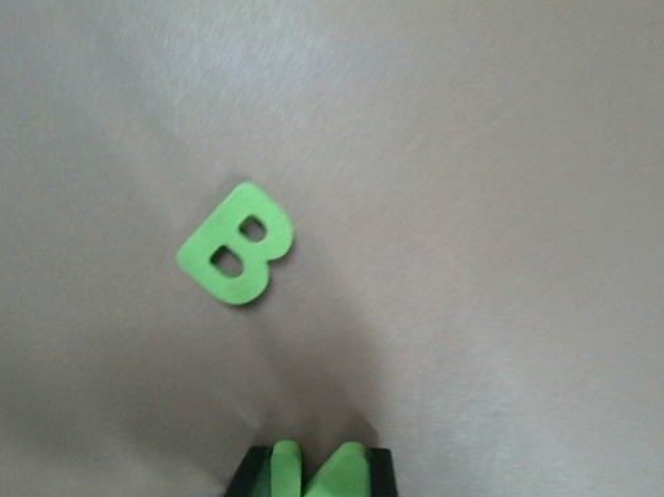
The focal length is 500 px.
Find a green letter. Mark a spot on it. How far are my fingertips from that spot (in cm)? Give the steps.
Where the fingertips would meet: pixel (318, 491), depth ≈ 16.4 cm
Green letter: pixel (249, 202), depth ≈ 13.8 cm
Ahead = object depth − fingertip depth = 13.8 − 16.4 = -2.6 cm
Right of the fingertips ≈ -1.7 cm
Down from the fingertips ≈ -8.9 cm
Distance = √(ahead² + right² + down²) = √((-2.6)² + (-1.7)² + (-8.9)²) = 9.4 cm
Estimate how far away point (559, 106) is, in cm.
14.9
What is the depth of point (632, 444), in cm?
16.8
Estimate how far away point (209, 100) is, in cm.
14.0
